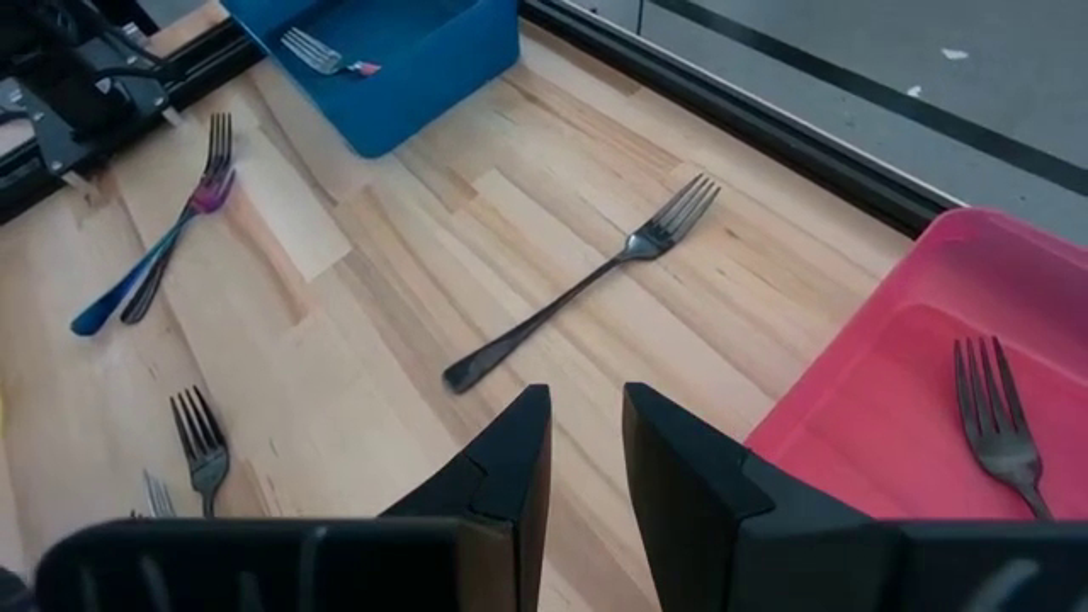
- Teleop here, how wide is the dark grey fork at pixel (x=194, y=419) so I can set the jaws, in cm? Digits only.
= 2.8
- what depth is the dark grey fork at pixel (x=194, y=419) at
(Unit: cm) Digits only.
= 35.6
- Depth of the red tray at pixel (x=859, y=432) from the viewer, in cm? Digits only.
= 27.1
